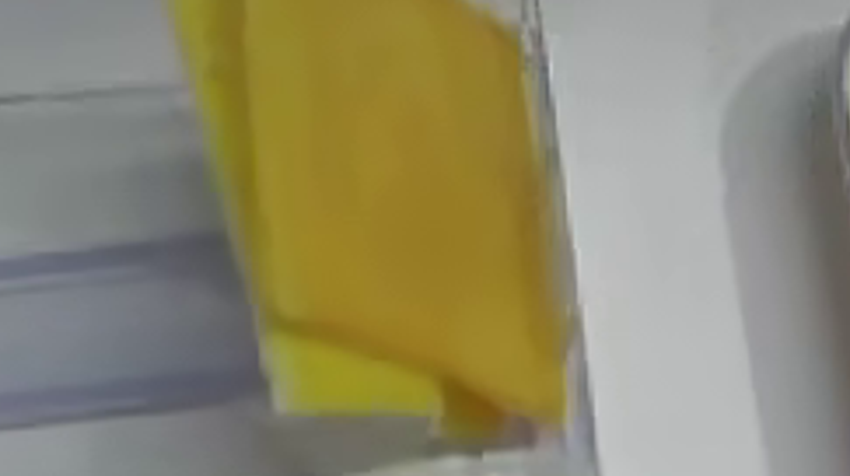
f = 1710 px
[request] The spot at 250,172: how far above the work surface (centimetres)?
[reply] 8.4 cm.
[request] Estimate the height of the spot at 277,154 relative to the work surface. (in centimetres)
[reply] 8.4 cm.
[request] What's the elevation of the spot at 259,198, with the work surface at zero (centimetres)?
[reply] 8.5 cm.
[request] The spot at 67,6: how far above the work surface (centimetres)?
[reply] 0.0 cm.
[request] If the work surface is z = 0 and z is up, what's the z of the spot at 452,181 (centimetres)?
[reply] 4.3 cm.
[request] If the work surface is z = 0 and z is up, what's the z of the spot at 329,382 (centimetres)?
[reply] 7.3 cm.
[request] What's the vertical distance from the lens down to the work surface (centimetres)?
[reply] 32.6 cm.
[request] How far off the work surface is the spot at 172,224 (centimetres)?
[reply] 0.0 cm.
